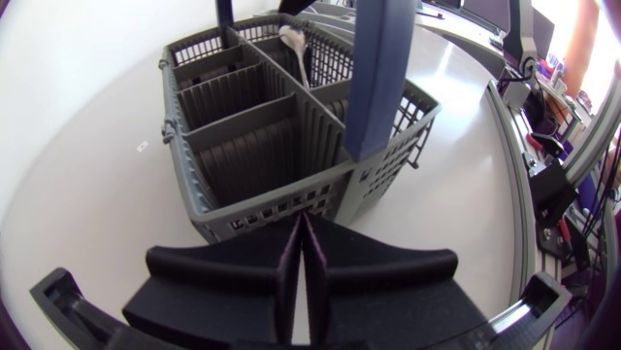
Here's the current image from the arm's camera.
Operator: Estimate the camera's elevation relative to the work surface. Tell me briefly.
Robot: The lens's height over the work surface is 18.5 cm.
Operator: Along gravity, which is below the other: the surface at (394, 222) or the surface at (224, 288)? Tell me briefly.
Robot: The one that's lower is the surface at (394, 222).
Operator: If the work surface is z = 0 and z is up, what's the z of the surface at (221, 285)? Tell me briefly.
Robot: Measured up from the work surface, the surface at (221, 285) is at 13.8 cm.
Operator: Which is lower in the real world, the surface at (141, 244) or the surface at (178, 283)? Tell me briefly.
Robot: The one that's lower is the surface at (141, 244).
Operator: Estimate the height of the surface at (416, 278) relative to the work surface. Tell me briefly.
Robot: Relative to the work surface, the height of the surface at (416, 278) is 14.0 cm.
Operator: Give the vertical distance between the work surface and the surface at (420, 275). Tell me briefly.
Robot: Measured up from the work surface, the surface at (420, 275) is at 14.0 cm.
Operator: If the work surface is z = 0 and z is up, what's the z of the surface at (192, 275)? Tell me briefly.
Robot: Relative to the work surface, the height of the surface at (192, 275) is 14.1 cm.
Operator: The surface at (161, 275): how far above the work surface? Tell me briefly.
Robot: Measured up from the work surface, the surface at (161, 275) is at 13.9 cm.
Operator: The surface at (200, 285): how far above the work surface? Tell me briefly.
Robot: The surface at (200, 285) is 13.8 cm above the work surface.
